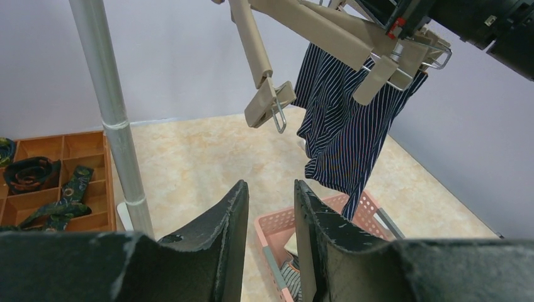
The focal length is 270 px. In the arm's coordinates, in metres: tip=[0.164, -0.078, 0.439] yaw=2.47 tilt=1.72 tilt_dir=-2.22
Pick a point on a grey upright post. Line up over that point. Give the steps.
Grey upright post: pixel (113, 119)
Spot straight below the gripper: below the image
Error right in the image ≈ -0.132 m
Error up in the image ≈ 0.095 m
Image right, in the arm's axes = (cos(yaw), sin(yaw)) = (cos(2.47), sin(2.47)) = (-0.783, 0.622)
Image up, in the arm's axes = (-sin(yaw), cos(yaw)) = (-0.622, -0.783)
Move = error right × image right + error up × image up = -0.132 × (-0.783, 0.622) + 0.095 × (-0.622, -0.783) = (0.044, -0.156) m
Goal = tip + move = (0.164, -0.078) + (0.044, -0.156) = (0.208, -0.234) m
Length of the move = √(0.044² + (-0.156)²) = 0.162 m
Lined up before moving (within 0.02 m)? 0.162 ≥ 0.02, so no
